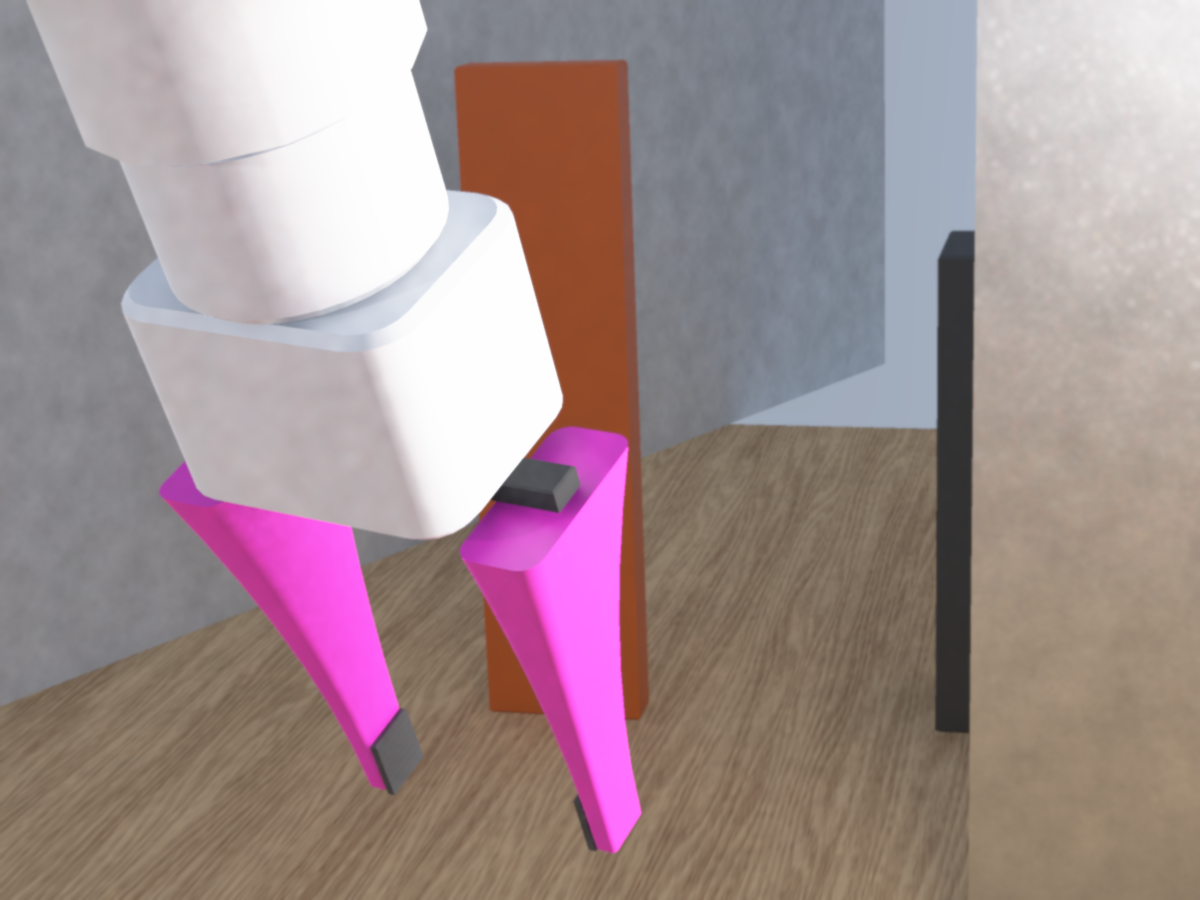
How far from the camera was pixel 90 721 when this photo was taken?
2.999 m

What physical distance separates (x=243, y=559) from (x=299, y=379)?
8.2cm

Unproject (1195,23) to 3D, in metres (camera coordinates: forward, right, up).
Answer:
(1.918, 0.559, 0.400)

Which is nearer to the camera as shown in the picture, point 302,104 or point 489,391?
point 302,104

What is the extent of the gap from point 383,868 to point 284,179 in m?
2.212

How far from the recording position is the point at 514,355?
42.2cm

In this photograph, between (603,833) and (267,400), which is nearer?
(267,400)

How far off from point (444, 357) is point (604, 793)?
0.133 m

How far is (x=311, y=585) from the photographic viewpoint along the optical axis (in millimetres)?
486

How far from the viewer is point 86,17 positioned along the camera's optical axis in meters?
0.354

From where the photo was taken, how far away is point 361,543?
3647mm

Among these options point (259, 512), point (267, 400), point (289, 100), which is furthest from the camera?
point (259, 512)

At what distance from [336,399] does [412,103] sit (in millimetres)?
59

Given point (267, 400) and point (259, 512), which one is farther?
point (259, 512)

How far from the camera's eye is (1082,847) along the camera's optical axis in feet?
7.088

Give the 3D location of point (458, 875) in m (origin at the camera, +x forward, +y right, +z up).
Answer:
(2.480, -0.172, -0.516)

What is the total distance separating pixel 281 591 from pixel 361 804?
7.425 ft

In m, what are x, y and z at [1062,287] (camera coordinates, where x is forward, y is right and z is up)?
(2.011, 0.455, 0.160)

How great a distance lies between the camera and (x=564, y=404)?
9.257ft

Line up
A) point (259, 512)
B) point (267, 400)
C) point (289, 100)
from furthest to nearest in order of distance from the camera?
point (259, 512)
point (267, 400)
point (289, 100)

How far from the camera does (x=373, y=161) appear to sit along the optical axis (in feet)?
1.260

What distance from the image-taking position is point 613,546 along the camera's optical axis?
450 millimetres
